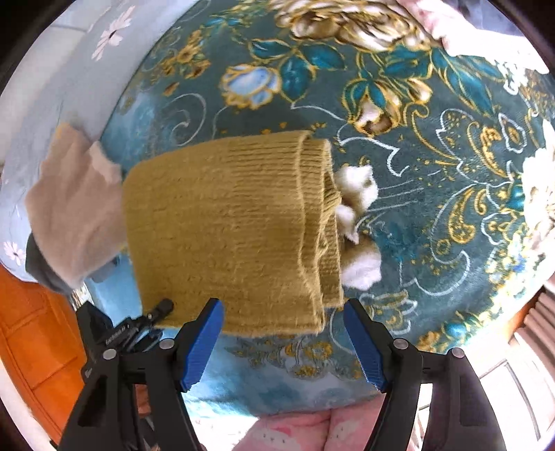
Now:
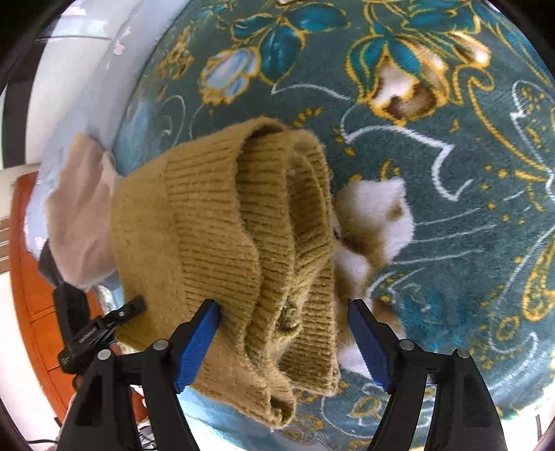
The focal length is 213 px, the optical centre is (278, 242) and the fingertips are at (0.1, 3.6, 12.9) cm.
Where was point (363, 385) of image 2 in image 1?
[359, 296]
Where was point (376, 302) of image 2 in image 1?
[360, 235]
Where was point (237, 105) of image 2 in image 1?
[262, 112]
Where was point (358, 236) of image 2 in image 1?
[347, 196]
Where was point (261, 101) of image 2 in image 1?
[282, 112]
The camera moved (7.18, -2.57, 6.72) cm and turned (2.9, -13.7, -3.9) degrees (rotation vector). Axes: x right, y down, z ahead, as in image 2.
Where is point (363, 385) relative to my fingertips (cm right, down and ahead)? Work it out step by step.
In image 1: (359, 296)
Lens distortion: too large to triangulate
Depth by eye ≈ 12.2 cm
Right of the camera ≈ 6.3 cm
Down from the camera ≈ 10.5 cm
Offset = (right, down, depth) - fingertips = (6.3, 10.5, 12.2) - (0.1, 3.6, 12.9) = (6.2, 6.9, -0.7) cm
If I closed now, would that point be between the fingertips? no
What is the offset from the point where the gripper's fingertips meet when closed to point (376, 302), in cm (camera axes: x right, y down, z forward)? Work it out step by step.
In image 1: (360, 235)
Lens distortion: large, but it has little effect on this depth
Corrected for the turn = (360, 235) rotated by (-2.9, 13.7, 3.9) degrees = (426, 254)
Shift in x = 426 - 376 = 50 px
Pixels from centre = 426 - 278 = 148 px
Depth = (focal length × move right - pixels from centre × move ahead) / shift = (213 × 7.18 - 148 × 6.72) / 50 = (1529.34 - 994.56) / 50 = 534.78 / 50 = 10.7 cm
Right of the camera ≈ 5.5 cm
Down from the camera ≈ 3.3 cm
Offset = (right, down, depth) - fingertips = (5.5, 3.3, 10.7) - (0.1, 3.6, 12.9) = (5.4, -0.3, -2.2) cm
If I closed now, would that point be between the fingertips? no
